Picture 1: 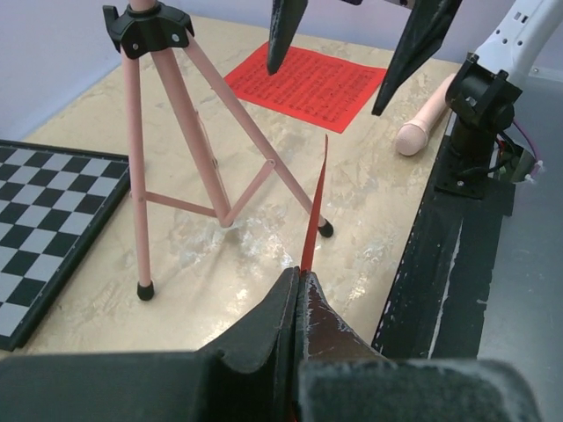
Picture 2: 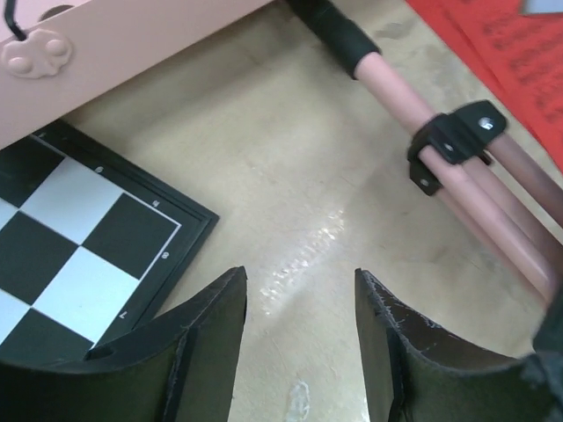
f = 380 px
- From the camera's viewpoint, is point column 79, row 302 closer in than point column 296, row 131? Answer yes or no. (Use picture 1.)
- Yes
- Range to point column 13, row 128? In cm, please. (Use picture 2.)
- Measured from the camera, point column 13, row 128 is 16.0 centimetres away.
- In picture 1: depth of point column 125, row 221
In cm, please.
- The camera depth at point column 125, row 221 is 58.4 centimetres.
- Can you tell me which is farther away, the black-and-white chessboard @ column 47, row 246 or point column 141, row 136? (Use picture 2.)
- Of the pair the black-and-white chessboard @ column 47, row 246 and point column 141, row 136, the one farther out is point column 141, row 136.
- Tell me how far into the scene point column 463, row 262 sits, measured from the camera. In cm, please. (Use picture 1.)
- The camera sees point column 463, row 262 at a depth of 46.5 centimetres.
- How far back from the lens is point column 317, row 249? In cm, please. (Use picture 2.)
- The camera is separated from point column 317, row 249 by 23.8 centimetres.
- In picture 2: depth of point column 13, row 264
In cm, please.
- Looking through the camera, point column 13, row 264 is about 19.8 centimetres away.
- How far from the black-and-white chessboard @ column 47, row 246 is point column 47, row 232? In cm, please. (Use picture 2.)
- The segment joining point column 47, row 232 and the black-and-white chessboard @ column 47, row 246 has a length of 0.7 centimetres.
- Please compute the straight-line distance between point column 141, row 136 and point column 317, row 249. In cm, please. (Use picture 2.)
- Measured point to point, point column 141, row 136 and point column 317, row 249 are 13.0 centimetres apart.
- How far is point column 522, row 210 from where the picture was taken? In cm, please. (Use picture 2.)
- The distance from the camera to point column 522, row 210 is 17.7 centimetres.
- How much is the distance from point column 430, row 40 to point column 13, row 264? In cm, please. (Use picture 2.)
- In the real scene, point column 430, row 40 and point column 13, row 264 are separated by 31.1 centimetres, point to point.
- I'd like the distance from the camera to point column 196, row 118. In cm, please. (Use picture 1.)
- Judging by eye, point column 196, row 118 is 40.0 centimetres from the camera.
